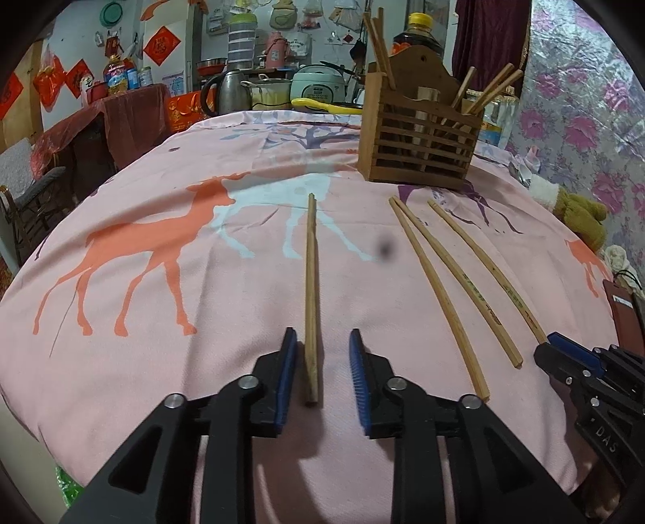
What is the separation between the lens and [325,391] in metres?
0.11

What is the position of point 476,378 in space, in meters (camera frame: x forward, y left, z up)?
(0.113, -0.087, -0.059)

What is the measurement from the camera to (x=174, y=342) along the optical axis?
116mm

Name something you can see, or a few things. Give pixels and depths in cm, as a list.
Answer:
- pink tablecloth (161, 355): 10.9 cm

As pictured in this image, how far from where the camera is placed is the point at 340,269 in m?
0.17

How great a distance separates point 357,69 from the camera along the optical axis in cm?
172.4

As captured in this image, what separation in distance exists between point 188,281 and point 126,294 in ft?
0.17

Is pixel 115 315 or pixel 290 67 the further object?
pixel 290 67

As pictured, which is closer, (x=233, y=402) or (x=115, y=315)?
(x=233, y=402)

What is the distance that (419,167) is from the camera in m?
0.27

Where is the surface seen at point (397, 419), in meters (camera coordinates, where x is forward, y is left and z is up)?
(0.065, -0.023, -0.045)

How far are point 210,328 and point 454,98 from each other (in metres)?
0.39

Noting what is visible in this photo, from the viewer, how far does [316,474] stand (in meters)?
0.08

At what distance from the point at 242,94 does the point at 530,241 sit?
1036 mm

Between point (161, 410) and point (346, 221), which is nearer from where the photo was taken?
point (161, 410)

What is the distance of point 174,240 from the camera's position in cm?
17.7

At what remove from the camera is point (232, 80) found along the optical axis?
2.328 feet

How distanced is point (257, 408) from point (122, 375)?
95 mm
